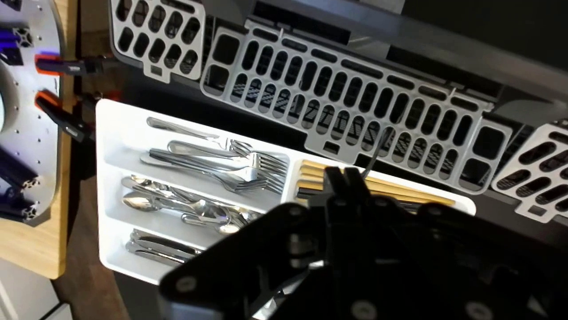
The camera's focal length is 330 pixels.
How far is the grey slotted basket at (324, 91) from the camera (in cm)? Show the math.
Physical size: about 25.5 cm
Edges: (207, 59), (498, 160)
Apparent size = sqrt((498 - 207)^2 + (160 - 59)^2) = 308 px
Depth = focal length * physical size / apparent size = 330 * 25.5 / 308 = 27.3 cm
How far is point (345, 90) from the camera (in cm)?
27.0
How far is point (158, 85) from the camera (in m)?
0.462
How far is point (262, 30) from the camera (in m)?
0.279
